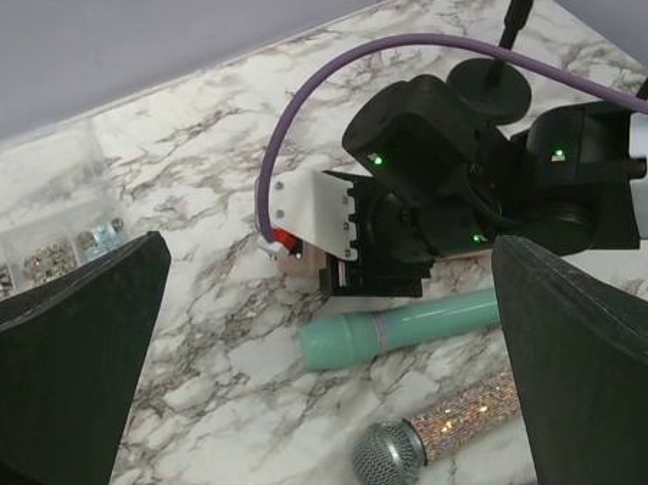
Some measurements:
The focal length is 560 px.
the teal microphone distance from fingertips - 33.2cm.
